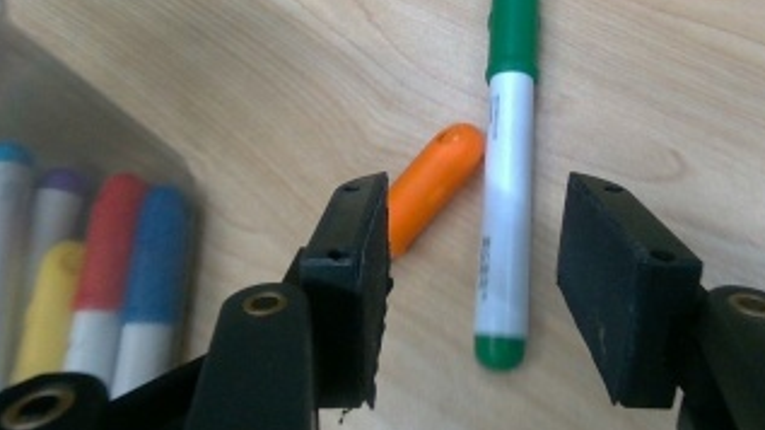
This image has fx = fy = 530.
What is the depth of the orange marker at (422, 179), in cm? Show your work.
Actual size ≈ 1.7 cm
Edges: (408, 167), (448, 203)
Apparent size = sqrt((448 - 408)^2 + (203 - 167)^2) = 54 px
Depth = focal length * actual size / apparent size = 530 * 1.7 / 54 = 16.7 cm
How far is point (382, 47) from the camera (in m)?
0.197
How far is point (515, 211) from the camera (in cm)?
15.4
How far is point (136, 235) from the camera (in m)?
0.172
